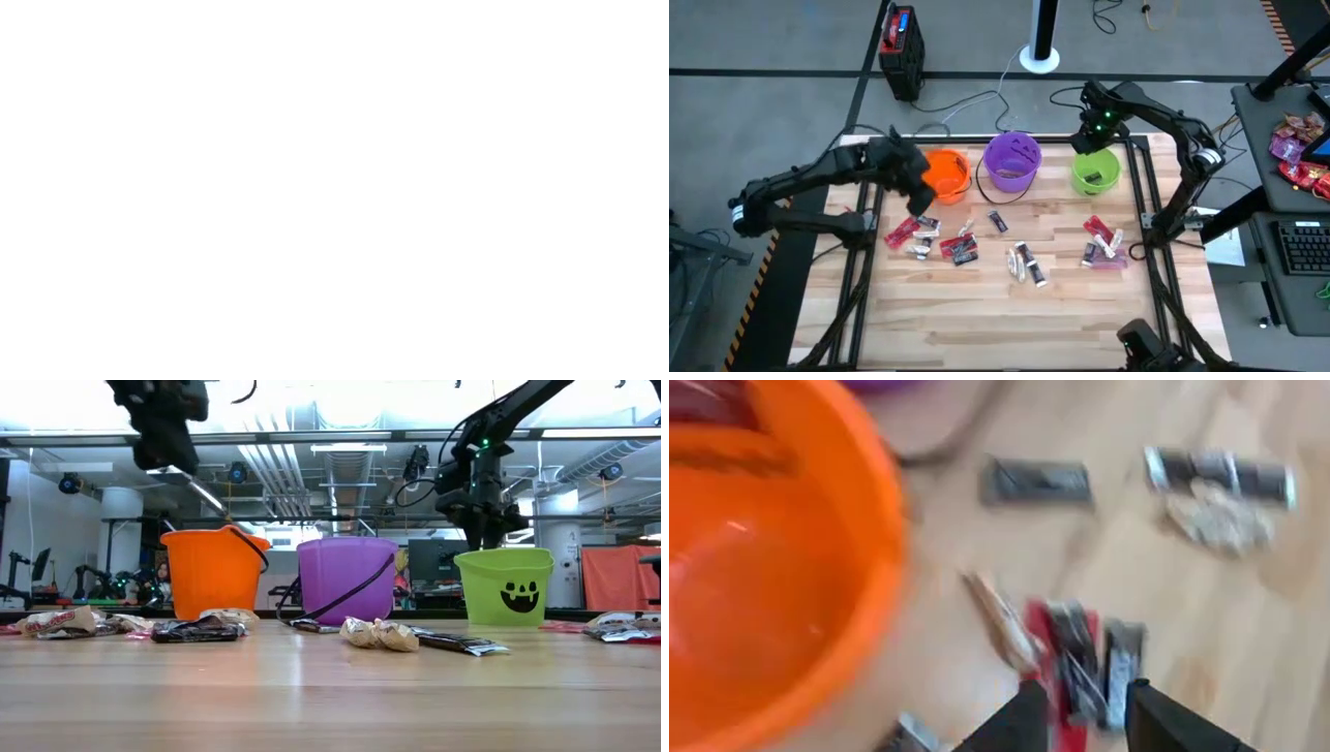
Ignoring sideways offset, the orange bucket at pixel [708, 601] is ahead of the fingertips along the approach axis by 15.4 cm.
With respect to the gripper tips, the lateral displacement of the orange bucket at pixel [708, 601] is 20.1 cm to the left.
